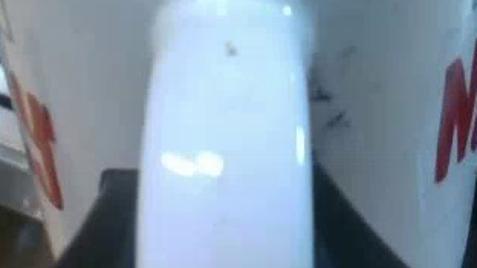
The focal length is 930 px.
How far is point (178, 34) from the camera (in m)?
0.104
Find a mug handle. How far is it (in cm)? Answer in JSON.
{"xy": [225, 264], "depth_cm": 8.3}
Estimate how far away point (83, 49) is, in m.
0.122
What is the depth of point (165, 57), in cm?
10.1
